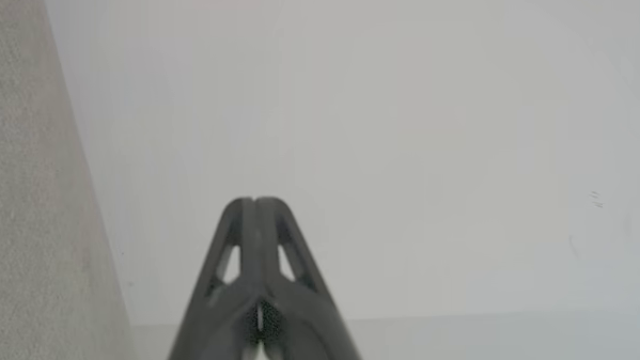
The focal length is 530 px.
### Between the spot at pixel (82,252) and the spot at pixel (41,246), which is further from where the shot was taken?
spot at pixel (82,252)

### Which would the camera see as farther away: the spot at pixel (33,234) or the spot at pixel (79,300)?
spot at pixel (79,300)

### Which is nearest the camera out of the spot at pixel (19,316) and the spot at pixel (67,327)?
spot at pixel (19,316)

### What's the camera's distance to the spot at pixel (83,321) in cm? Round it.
34

